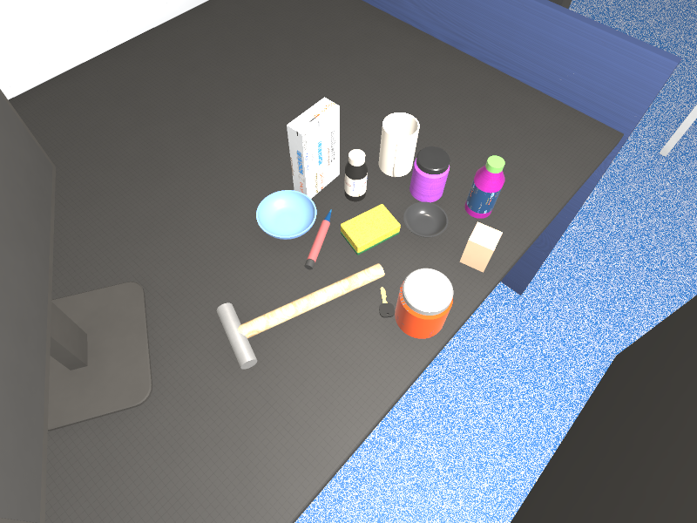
Estimate how far the bottle seen at (485, 188) lies from the jar seen at (423, 302) in the physical scene.
Answer:
10.7 inches.
What's the distance between the key seen at (386, 306) and the spot at (306, 512)?
Answer:
31.3 inches.
Can you tell me which is farther away, the spot at (356, 496) or the bottle seen at (485, 188)?
Answer:
The spot at (356, 496).
For this image, determine the depth of the jar seen at (423, 302).
Answer:
27.8 inches.
Which object has the greater depth, the spot at (450, 295) or the spot at (125, 23)?
Answer:
The spot at (125, 23).
Which is closest to the camera between the key seen at (386, 306) and the spot at (369, 187)?
Answer:
The key seen at (386, 306).
Depth estimate for the spot at (220, 85), please.
Answer:
43.8 inches.
